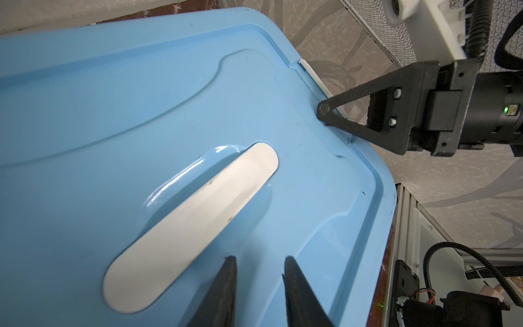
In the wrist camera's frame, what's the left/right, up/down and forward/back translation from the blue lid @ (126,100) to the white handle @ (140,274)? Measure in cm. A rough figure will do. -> right 2; down 8; back 2
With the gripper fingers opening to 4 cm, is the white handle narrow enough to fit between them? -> Yes.
